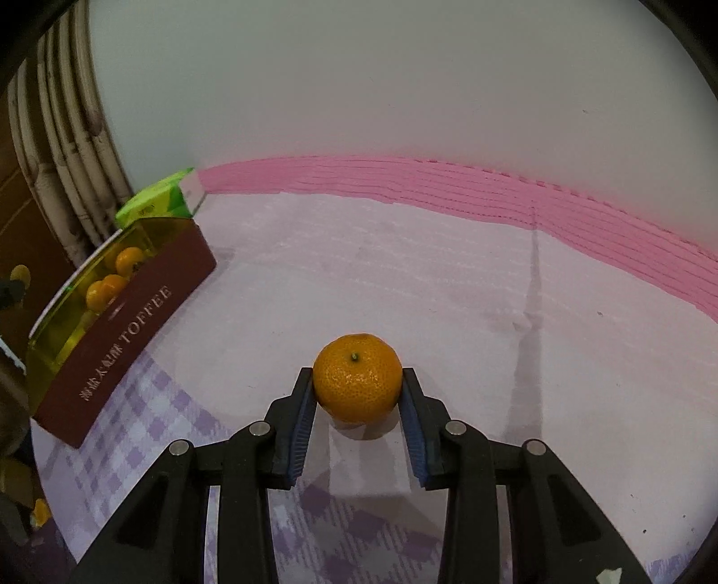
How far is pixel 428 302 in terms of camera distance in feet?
0.56

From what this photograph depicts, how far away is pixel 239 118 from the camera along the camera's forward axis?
0.42 m

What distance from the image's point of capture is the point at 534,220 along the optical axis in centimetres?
22.4

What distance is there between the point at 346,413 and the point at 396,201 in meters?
0.23

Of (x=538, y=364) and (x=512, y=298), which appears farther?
(x=512, y=298)

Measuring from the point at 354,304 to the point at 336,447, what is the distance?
0.300 feet

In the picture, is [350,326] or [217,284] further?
[217,284]

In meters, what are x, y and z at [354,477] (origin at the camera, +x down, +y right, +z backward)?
(0.076, -0.001, -0.106)

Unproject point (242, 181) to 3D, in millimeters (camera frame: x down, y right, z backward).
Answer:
(-211, -196, -408)

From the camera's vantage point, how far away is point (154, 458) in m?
0.11

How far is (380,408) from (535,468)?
0.200 feet

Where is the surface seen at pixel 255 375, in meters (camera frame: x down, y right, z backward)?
(0.041, -0.059, -0.150)

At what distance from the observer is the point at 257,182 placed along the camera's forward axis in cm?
38.7

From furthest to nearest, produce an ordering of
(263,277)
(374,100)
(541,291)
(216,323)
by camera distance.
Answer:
(374,100) → (263,277) → (216,323) → (541,291)

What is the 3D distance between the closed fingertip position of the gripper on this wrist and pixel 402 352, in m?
0.03

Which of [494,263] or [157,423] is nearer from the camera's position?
[157,423]

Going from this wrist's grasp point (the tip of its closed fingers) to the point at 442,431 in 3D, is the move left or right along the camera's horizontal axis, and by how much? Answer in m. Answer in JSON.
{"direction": "right", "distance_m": 0.024}

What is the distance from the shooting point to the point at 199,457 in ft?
0.20

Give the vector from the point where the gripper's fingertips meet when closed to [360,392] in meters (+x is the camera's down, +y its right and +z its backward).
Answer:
(-0.005, 0.000, 0.032)

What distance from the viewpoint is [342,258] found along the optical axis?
0.21 meters

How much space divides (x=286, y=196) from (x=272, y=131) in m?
0.23

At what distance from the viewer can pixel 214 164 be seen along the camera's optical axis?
1.795 ft

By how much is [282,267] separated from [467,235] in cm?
15.7

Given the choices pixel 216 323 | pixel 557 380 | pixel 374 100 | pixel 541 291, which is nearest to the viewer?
pixel 557 380

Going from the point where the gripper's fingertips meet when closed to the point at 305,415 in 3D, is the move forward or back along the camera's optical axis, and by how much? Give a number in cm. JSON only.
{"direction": "back", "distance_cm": 4.2}

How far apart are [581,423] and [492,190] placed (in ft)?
0.87

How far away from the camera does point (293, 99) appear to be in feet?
1.19
